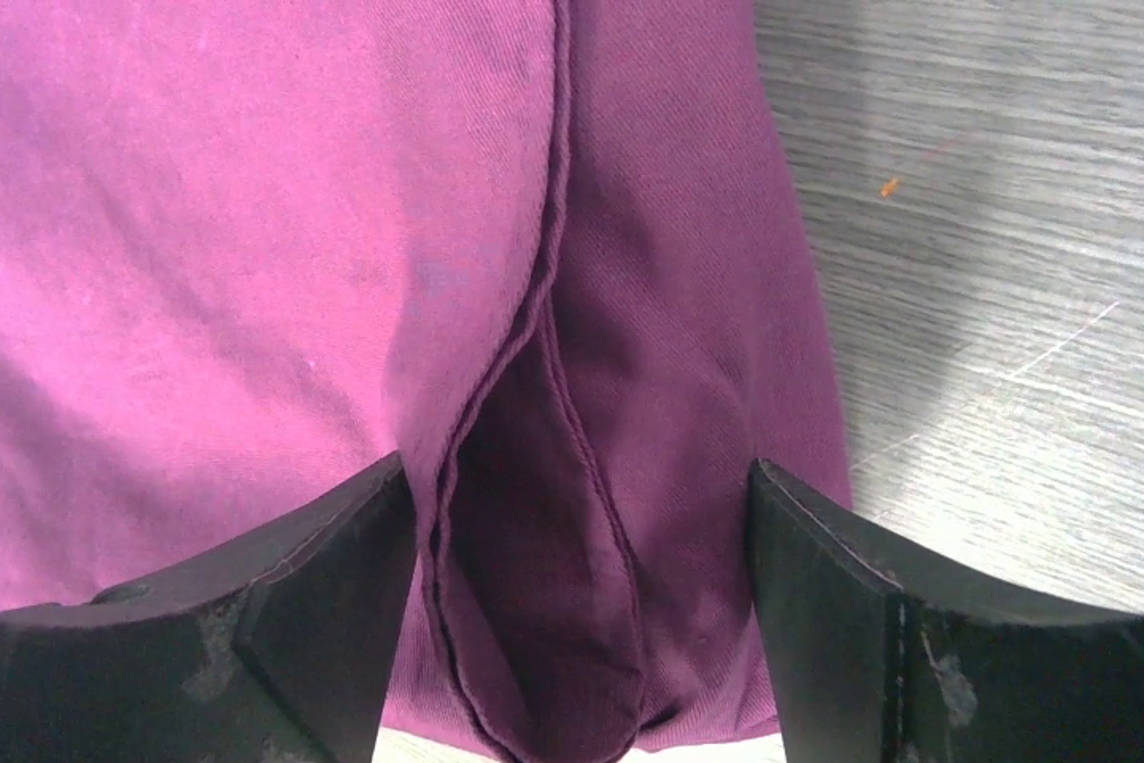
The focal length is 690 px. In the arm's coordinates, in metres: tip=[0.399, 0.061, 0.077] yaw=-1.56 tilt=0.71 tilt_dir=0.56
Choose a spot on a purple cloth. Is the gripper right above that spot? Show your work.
Purple cloth: at (334, 231)
Where the gripper would land: (576, 473)
Gap right in the picture: about -0.061 m
Gap up in the picture: about 0.051 m
Picture right, in the arm's axes = (cos(yaw), sin(yaw)) = (cos(-1.56), sin(-1.56)) = (0.011, -1.000)
Picture up, in the arm's axes = (-sin(yaw), cos(yaw)) = (1.000, 0.011)
Move = gap right * picture right + gap up * picture up = -0.061 * (0.011, -1.000) + 0.051 * (1.000, 0.011) = (0.050, 0.062) m
Goal = tip + move = (0.399, 0.061) + (0.050, 0.062) = (0.449, 0.123) m
Length of the move = sqrt(0.050^2 + 0.062^2) = 0.080 m
Lined up (within 0.02 m)? 0.080 >= 0.02, so no
